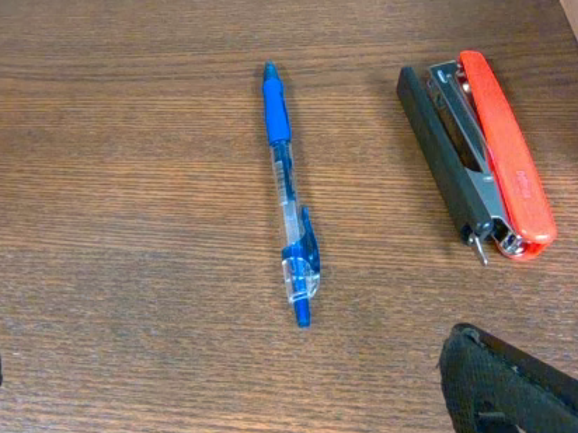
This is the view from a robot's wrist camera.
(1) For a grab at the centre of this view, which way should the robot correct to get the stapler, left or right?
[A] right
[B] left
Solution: A
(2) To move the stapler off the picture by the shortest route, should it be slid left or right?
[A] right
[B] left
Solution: A
